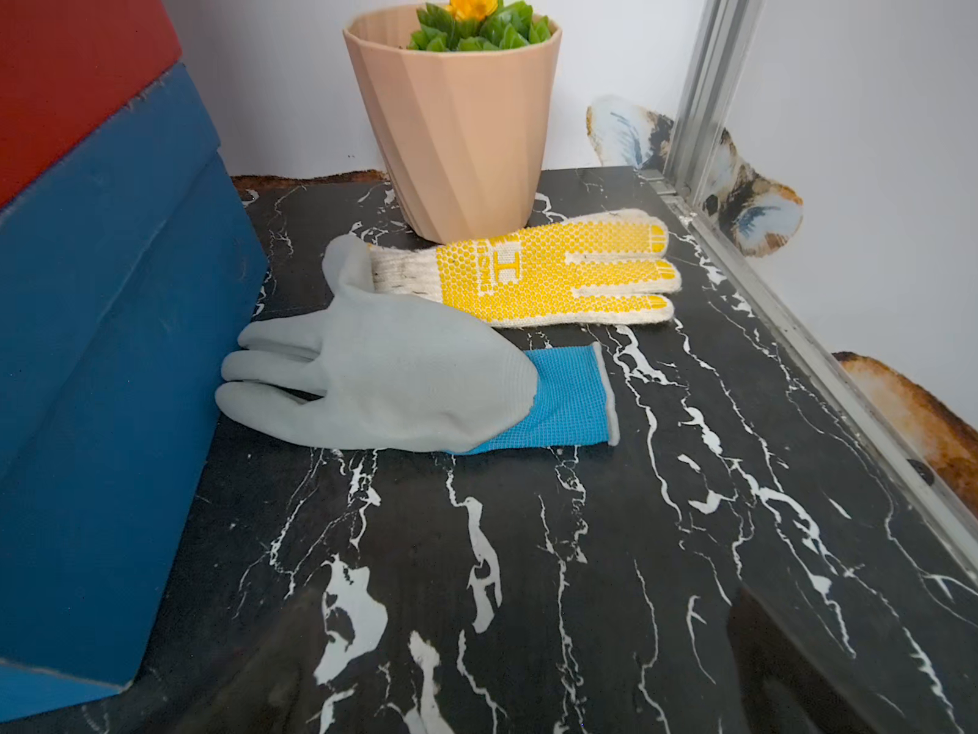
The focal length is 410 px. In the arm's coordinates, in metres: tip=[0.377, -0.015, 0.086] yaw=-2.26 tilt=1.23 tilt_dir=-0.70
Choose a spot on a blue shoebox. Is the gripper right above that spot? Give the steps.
Blue shoebox: at (110, 276)
Spot straight below the gripper: (526, 674)
Error right in the picture: about -0.161 m
Error up in the picture: about 0.102 m
Picture right, in the arm's axes = (cos(yaw), sin(yaw)) = (cos(-2.26), sin(-2.26)) = (-0.636, -0.772)
Picture up, in the arm's axes = (-sin(yaw), cos(yaw)) = (0.772, -0.636)
Move = error right * picture right + error up * picture up = -0.161 * (-0.636, -0.772) + 0.102 * (0.772, -0.636) = (0.181, 0.059) m
New position = tip + move = (0.377, -0.015) + (0.181, 0.059) = (0.558, 0.044) m
Distance to move = sqrt(0.181^2 + 0.059^2) = 0.190 m
Lined up (within 0.02 m)? 0.190 >= 0.02, so no
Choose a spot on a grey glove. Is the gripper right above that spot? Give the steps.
Grey glove: at (420, 380)
Spot straight below the gripper: (526, 674)
Error right in the picture: about -0.056 m
Error up in the picture: about 0.111 m
Picture right, in the arm's axes = (cos(yaw), sin(yaw)) = (cos(-2.26), sin(-2.26)) = (-0.636, -0.772)
Picture up, in the arm's axes = (-sin(yaw), cos(yaw)) = (0.772, -0.636)
Move = error right * picture right + error up * picture up = -0.056 * (-0.636, -0.772) + 0.111 * (0.772, -0.636) = (0.121, -0.027) m
New position = tip + move = (0.377, -0.015) + (0.121, -0.027) = (0.498, -0.042) m
Distance to move = sqrt(0.121^2 + (-0.027)^2) = 0.124 m
Lined up (within 0.02 m)? 0.124 >= 0.02, so no
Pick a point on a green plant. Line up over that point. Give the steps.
Green plant: at (505, 32)
Spot straight below the gripper: (526, 674)
Error right in the picture: about -0.018 m
Error up in the picture: about 0.282 m
Picture right, in the arm's axes = (cos(yaw), sin(yaw)) = (cos(-2.26), sin(-2.26)) = (-0.636, -0.772)
Picture up, in the arm's axes = (-sin(yaw), cos(yaw)) = (0.772, -0.636)
Move = error right * picture right + error up * picture up = -0.018 * (-0.636, -0.772) + 0.282 * (0.772, -0.636) = (0.229, -0.165) m
New position = tip + move = (0.377, -0.015) + (0.229, -0.165) = (0.606, -0.180) m
Distance to move = sqrt(0.229^2 + (-0.165)^2) = 0.282 m
Already lined up (within 0.02 m)? 0.282 >= 0.02, so no
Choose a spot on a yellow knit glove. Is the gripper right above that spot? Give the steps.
Yellow knit glove: at (579, 271)
Spot straight below the gripper: (526, 674)
Error right in the picture: about 0.033 m
Error up in the picture: about 0.218 m
Picture right, in the arm's axes = (cos(yaw), sin(yaw)) = (cos(-2.26), sin(-2.26)) = (-0.636, -0.772)
Picture up, in the arm's axes = (-sin(yaw), cos(yaw)) = (0.772, -0.636)
Move = error right * picture right + error up * picture up = 0.033 * (-0.636, -0.772) + 0.218 * (0.772, -0.636) = (0.147, -0.164) m
New position = tip + move = (0.377, -0.015) + (0.147, -0.164) = (0.524, -0.179) m
Distance to move = sqrt(0.147^2 + (-0.164)^2) = 0.220 m
Lined up (within 0.02 m)? 0.220 >= 0.02, so no
